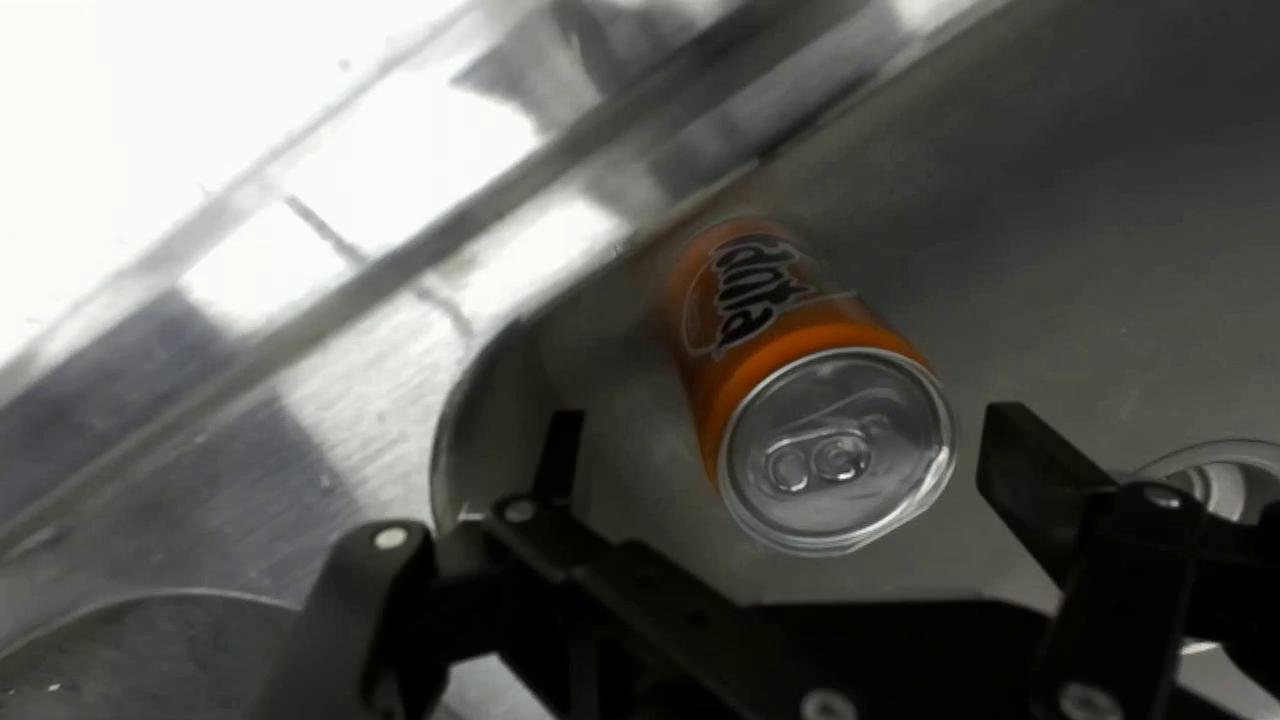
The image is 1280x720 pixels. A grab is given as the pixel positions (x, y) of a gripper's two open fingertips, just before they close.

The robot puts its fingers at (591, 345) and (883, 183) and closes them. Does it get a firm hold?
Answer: No

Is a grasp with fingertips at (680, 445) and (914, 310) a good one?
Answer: Yes

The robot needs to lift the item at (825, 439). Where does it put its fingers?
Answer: [[667, 460], [942, 316]]

